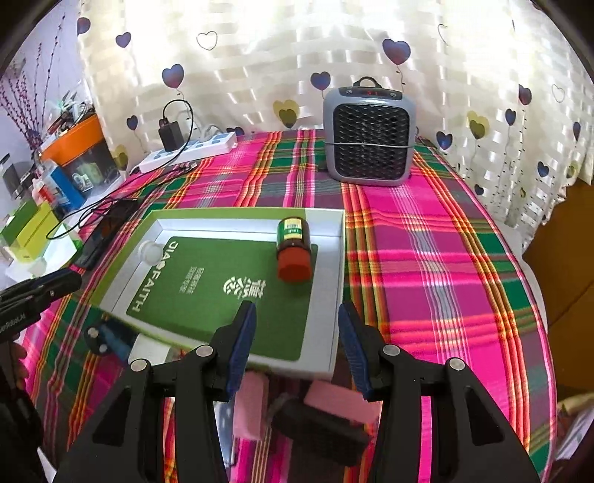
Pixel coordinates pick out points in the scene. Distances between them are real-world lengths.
- measured distance the spot at pixel <476, 267> to the spot at pixel <262, 392>: 231mm
- camera range to the spot at pixel <476, 267>: 185mm
- distance from camera to the spot at pixel <448, 323>: 154mm
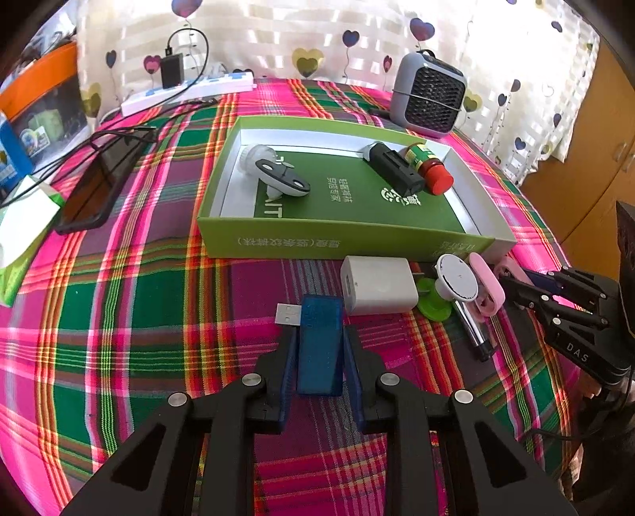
- measured distance the spot at pixel <171, 180> to the spot at pixel <193, 399>: 193mm
- camera range to the spot at pixel <171, 180>: 183mm
- distance from camera to the spot at pixel <424, 155>: 210mm
